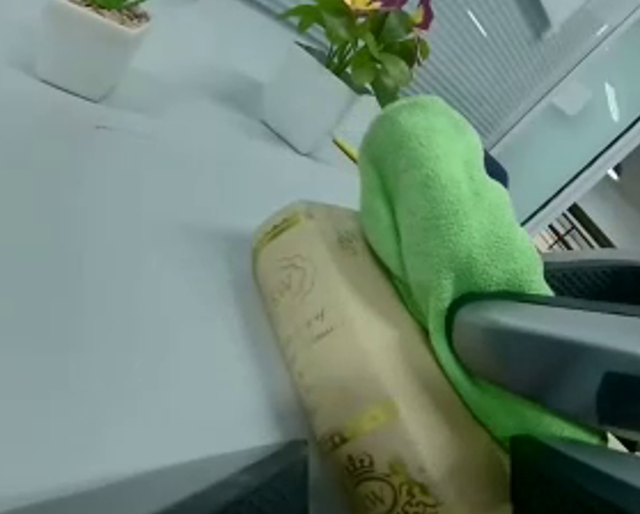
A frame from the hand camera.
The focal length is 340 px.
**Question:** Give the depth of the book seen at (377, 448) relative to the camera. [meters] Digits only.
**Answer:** 0.09

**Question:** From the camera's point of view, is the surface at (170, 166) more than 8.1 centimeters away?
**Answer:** yes

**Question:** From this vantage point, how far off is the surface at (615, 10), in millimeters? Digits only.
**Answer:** 779

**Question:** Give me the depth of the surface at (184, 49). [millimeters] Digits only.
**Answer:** 292

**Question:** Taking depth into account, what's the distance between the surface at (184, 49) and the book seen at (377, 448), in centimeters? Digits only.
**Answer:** 35

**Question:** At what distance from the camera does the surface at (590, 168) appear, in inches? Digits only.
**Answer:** 64

